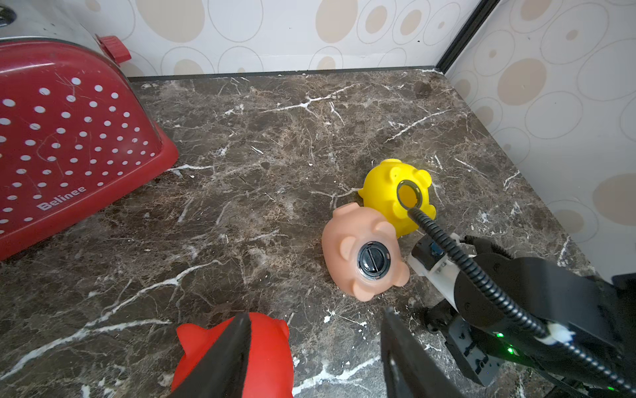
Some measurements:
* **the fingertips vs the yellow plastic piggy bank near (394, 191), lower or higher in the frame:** lower
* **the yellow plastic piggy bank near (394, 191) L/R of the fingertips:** right
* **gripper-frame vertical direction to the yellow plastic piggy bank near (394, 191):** down
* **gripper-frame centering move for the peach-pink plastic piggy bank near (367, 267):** right: 2.6 inches / down: 4.2 inches
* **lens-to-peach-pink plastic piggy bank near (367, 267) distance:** 10.9 inches
